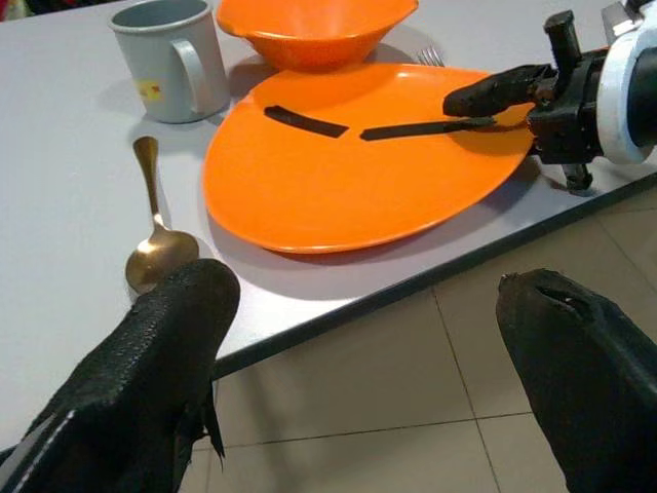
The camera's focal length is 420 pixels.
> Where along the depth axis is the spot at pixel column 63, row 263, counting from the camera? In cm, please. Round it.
26
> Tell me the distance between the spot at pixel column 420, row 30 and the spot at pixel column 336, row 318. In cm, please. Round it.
38
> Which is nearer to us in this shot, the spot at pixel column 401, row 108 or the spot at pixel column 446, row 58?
spot at pixel column 401, row 108
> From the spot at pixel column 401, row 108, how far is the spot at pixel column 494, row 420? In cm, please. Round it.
72
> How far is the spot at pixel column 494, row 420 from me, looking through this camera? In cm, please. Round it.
83
